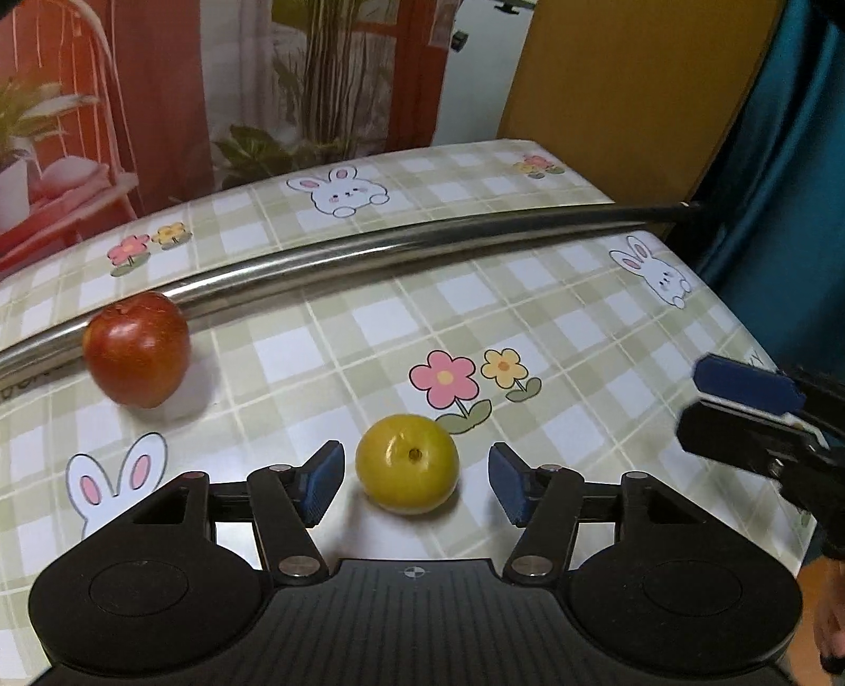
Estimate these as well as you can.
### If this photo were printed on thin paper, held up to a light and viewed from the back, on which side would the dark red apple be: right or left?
right

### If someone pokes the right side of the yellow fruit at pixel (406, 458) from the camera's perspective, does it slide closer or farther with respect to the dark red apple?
closer

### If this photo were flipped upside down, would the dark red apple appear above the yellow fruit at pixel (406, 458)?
no

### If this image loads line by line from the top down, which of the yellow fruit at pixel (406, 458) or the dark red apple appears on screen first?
the dark red apple

